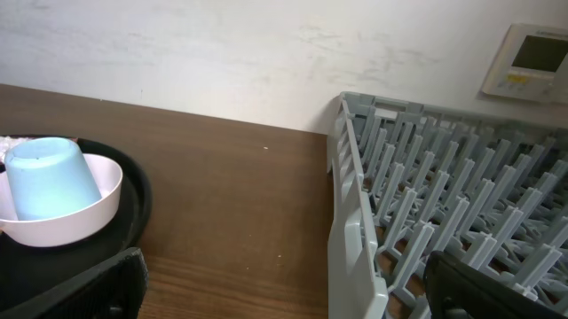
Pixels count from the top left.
how far from the white bowl @ (x=51, y=231) are the gripper tips right now
[A] 26.9 cm
[B] 41.3 cm
Answer:
A
In the left-right direction, how far is the blue cup @ (x=54, y=189) from the fingers?
[A] 20.7 cm left
[B] 20.7 cm right
Answer:
A
Tell me how much farther the gripper must advance to line up with the blue cup @ (x=54, y=189).
[A] 28.3 cm
[B] 15.0 cm
Answer:
B
